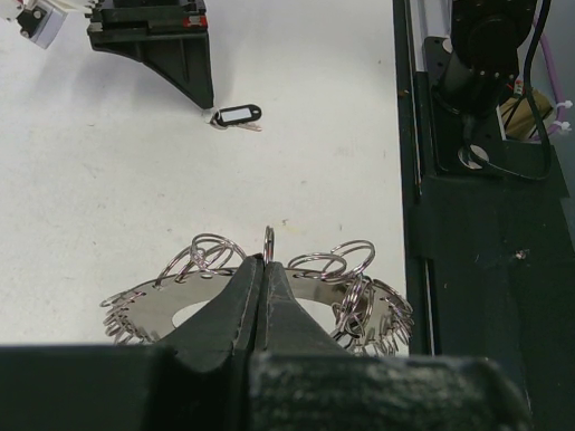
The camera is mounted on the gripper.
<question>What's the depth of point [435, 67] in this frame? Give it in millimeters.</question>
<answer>about 494 mm</answer>
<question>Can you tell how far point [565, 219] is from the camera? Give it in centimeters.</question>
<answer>about 40.7 cm</answer>
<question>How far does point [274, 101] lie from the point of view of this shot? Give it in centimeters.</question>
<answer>about 46.6 cm</answer>
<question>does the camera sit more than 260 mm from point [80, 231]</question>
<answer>yep</answer>
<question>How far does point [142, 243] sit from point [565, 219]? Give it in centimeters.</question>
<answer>about 38.4 cm</answer>
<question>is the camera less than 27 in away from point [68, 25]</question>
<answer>yep</answer>
